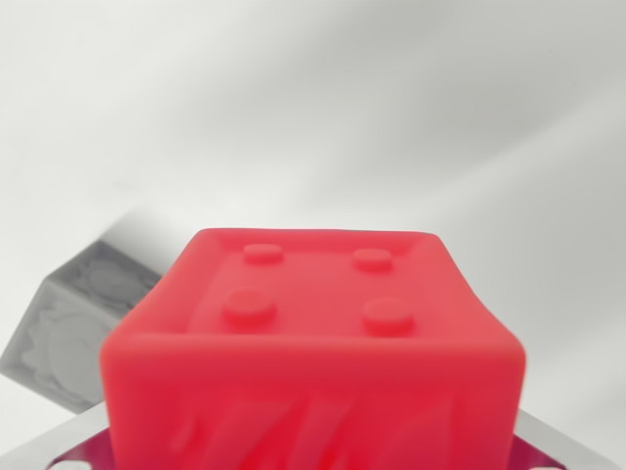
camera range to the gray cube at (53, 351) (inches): 9
